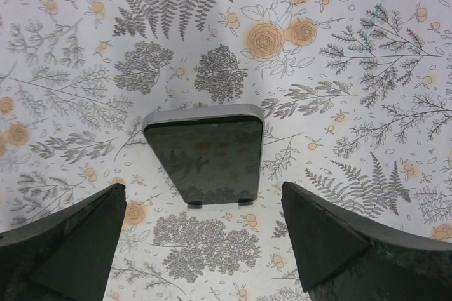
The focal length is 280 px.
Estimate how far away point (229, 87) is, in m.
0.309
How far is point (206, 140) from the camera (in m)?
0.165
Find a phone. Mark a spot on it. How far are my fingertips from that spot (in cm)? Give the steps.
Where the fingertips would meet: pixel (203, 189), depth ~ 14.9 cm
Phone: pixel (205, 140), depth ~ 16.5 cm
Ahead = object depth - fingertip depth = 16.5 - 14.9 = 1.6 cm
Right of the fingertips ~ 0.1 cm
Down from the fingertips ~ -2.8 cm
Distance = sqrt(ahead**2 + right**2 + down**2) = sqrt(1.6**2 + 0.1**2 + (-2.8)**2) = 3.2 cm
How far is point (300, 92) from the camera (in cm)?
30.2
